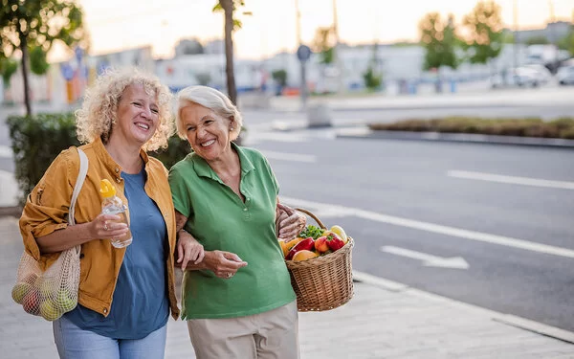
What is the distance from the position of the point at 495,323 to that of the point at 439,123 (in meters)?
18.9

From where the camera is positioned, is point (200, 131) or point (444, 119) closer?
point (200, 131)

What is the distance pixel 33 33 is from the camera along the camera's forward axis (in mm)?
14031

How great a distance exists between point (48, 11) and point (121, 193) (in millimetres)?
11013

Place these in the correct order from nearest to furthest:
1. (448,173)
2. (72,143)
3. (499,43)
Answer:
(72,143), (448,173), (499,43)

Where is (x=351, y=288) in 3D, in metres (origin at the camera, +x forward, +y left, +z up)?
(4.10, -0.29, -0.48)

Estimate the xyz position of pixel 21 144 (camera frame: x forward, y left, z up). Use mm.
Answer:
(12648, 3617, 482)

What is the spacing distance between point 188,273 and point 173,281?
169 mm

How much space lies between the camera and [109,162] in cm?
351

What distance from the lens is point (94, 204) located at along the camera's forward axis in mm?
3426

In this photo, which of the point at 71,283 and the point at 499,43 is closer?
the point at 71,283

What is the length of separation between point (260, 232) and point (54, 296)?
2.84ft

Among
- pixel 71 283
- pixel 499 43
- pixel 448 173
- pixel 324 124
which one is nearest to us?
pixel 71 283

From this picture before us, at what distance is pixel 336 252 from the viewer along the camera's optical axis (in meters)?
3.93

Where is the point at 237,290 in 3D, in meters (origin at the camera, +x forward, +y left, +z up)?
(3.70, 0.20, -0.44)

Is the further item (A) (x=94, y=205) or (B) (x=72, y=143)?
(B) (x=72, y=143)

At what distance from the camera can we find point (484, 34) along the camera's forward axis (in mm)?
68312

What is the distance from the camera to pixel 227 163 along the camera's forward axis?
3.83 meters

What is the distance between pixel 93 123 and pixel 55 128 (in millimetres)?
8433

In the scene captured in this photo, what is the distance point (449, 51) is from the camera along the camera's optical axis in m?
69.0

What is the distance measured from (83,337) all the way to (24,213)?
51 cm

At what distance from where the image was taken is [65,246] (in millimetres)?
3377

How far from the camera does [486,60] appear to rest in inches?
2729
